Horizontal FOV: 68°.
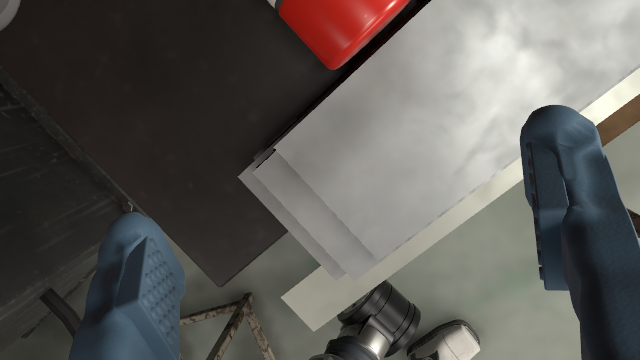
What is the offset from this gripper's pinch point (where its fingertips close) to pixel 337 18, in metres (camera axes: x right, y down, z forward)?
(0.004, -0.091, 0.110)

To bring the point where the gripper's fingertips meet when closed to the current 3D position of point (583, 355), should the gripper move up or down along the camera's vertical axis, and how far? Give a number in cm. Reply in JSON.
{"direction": "down", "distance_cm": 2.1}

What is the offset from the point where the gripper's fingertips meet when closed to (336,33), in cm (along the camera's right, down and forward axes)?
(0.4, -8.4, 11.4)

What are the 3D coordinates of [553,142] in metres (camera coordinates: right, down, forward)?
(0.053, -0.009, 0.107)

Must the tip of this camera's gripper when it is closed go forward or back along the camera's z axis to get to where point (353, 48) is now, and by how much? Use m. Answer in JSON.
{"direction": "forward", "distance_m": 0.117}

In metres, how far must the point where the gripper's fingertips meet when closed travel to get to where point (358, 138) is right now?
0.16

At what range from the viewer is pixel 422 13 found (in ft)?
0.86

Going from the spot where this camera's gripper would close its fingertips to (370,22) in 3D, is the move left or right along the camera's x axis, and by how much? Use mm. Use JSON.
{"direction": "right", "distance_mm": 21}

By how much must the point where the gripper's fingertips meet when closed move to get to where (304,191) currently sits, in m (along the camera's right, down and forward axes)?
(-0.015, 0.001, 0.171)

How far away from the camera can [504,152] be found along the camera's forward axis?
276mm

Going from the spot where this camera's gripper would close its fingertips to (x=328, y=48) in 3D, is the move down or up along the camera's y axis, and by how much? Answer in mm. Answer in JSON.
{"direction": "up", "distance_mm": 79}

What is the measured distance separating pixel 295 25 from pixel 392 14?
0.176ft

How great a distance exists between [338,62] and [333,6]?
0.03 metres

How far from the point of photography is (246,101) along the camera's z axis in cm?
33.2

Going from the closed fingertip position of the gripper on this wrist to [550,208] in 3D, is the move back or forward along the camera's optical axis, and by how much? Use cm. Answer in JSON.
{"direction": "back", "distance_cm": 4.5}

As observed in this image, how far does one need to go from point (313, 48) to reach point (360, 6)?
39 mm

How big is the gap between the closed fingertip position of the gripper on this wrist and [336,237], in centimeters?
17.9

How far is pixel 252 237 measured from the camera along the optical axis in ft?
1.18

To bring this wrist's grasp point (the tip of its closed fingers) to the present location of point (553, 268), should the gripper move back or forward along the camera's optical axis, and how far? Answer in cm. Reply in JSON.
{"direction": "back", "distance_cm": 3.9}

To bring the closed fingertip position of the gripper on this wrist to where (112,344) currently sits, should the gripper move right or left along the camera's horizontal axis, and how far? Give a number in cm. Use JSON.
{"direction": "left", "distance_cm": 4.8}
